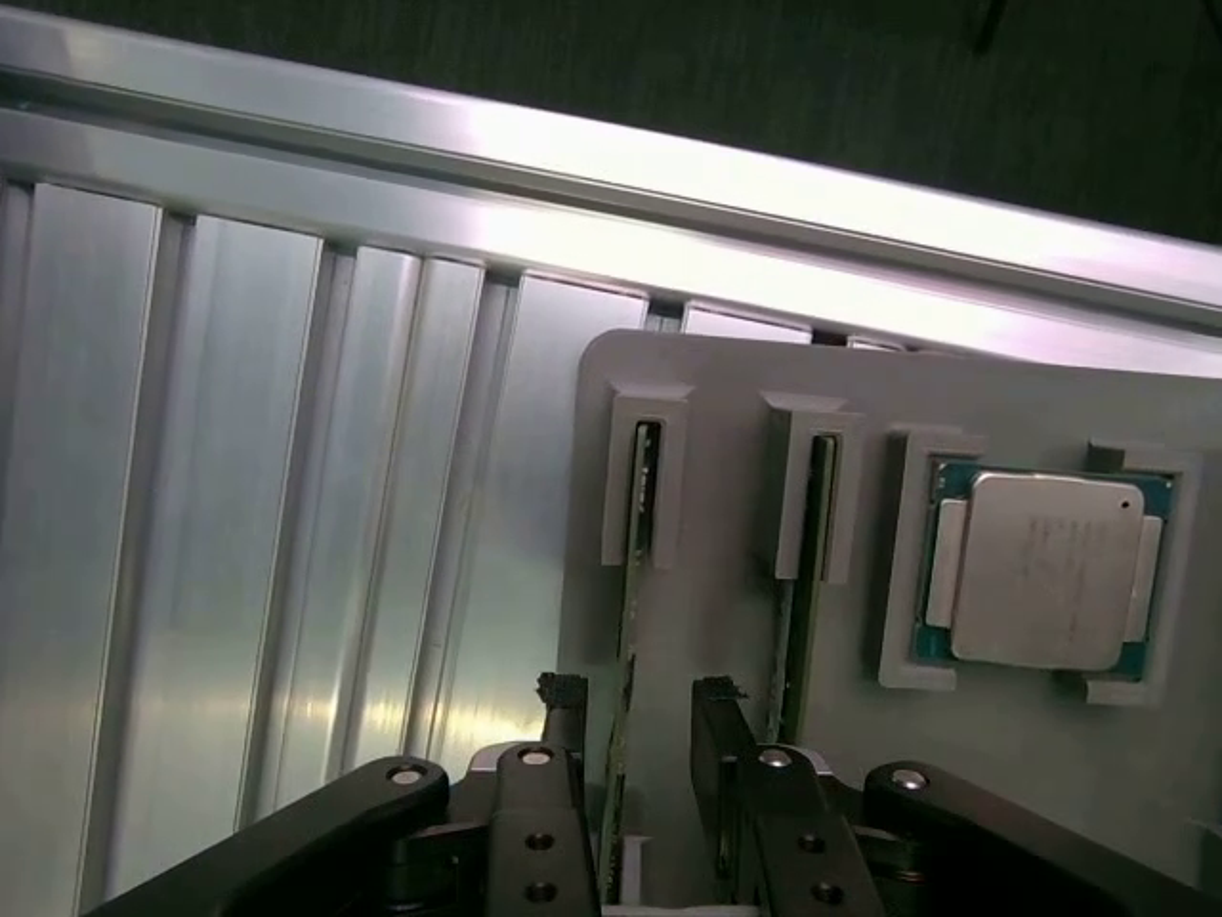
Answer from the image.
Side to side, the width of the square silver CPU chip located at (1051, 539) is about 3.8 cm.
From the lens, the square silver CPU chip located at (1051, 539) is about 16.1 cm away.
